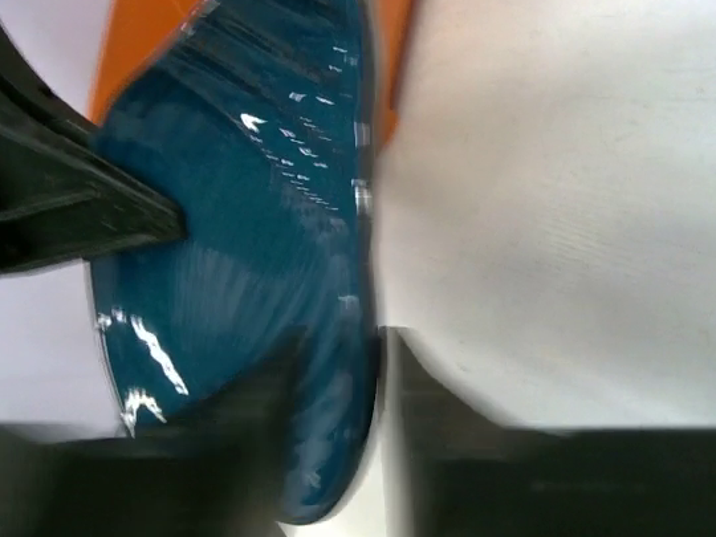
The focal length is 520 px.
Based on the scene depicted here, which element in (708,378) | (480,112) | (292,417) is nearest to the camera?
(292,417)

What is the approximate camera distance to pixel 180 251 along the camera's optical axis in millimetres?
208

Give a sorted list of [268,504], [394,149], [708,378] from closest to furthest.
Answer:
[268,504]
[708,378]
[394,149]

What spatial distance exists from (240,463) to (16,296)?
0.77 m

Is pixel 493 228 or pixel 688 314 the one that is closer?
pixel 688 314

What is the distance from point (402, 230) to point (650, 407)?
0.21 metres

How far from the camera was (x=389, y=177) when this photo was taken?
1.373 ft

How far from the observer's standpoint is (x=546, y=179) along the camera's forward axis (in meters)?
0.30

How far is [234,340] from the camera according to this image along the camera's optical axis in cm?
18.9

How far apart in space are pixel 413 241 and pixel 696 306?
0.639 feet

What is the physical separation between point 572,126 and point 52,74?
63.4 centimetres

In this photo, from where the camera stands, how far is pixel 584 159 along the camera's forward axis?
0.28 m

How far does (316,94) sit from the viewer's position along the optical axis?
15.2 cm

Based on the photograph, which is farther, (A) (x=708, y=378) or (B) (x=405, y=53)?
(B) (x=405, y=53)

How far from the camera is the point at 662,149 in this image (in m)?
0.25

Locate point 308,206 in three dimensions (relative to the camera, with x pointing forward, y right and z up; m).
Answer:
(0.159, -0.015, 0.019)

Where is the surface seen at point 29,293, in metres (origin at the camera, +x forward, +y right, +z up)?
(0.702, -0.442, -0.034)

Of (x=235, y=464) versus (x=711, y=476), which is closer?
(x=711, y=476)

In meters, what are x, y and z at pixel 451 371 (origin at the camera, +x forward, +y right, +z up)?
(0.330, 0.060, -0.066)

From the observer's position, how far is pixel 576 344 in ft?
0.88

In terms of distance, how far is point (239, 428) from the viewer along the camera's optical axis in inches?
3.01

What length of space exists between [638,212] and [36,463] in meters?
0.28

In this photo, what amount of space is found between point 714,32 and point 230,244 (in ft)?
0.80
